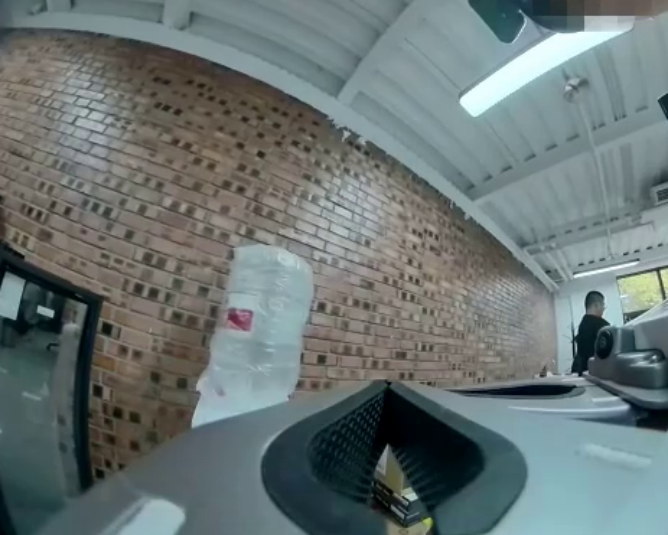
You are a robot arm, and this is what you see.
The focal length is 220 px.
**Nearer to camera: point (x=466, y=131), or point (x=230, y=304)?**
Point (x=230, y=304)

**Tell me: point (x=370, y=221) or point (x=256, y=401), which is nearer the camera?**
Point (x=256, y=401)

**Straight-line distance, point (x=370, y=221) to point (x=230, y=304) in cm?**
91.1 centimetres

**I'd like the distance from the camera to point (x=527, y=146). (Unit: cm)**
133.4 centimetres

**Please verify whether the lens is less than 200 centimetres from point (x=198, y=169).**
Yes

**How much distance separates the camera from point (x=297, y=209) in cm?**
106.4 centimetres

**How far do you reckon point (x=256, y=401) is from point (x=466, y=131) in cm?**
222.3 centimetres

